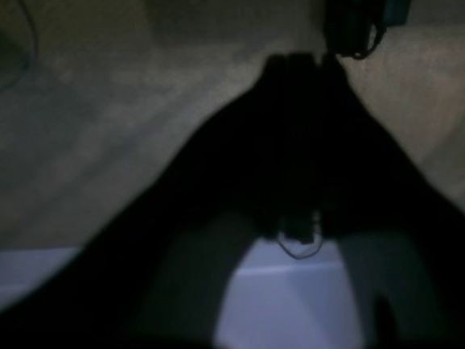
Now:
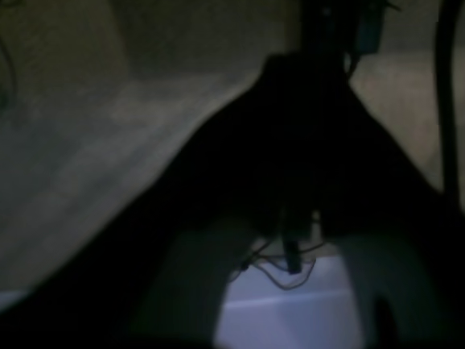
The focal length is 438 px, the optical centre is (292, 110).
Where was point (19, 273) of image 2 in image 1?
[39, 233]
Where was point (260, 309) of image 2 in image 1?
[272, 277]
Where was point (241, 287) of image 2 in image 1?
[255, 255]
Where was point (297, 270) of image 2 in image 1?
[309, 240]
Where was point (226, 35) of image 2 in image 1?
[250, 3]
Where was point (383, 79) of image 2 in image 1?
[408, 53]
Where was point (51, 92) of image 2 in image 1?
[72, 56]
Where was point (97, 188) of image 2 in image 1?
[116, 153]
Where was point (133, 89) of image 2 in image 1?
[154, 55]
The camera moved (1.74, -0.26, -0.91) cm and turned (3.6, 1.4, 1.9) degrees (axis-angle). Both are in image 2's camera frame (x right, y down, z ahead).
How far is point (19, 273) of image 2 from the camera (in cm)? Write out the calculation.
Same point in image 1: (39, 233)
Lens distortion: small
With the camera's turn undone = (39, 233) rotated by (-3.6, -1.4, -1.9) degrees = (24, 274)
Disparity in x = 24 − 19 = 5 px, too small to triangulate
Estimated depth ≈ 105.8 cm
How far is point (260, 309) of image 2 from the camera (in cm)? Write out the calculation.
Same point in image 1: (272, 277)
Lens distortion: small
With the camera's turn undone = (272, 277) rotated by (-3.6, -1.4, -1.9) degrees = (267, 310)
Disparity in x = 267 − 260 = 7 px, too small to triangulate
Estimated depth ≈ 106.7 cm
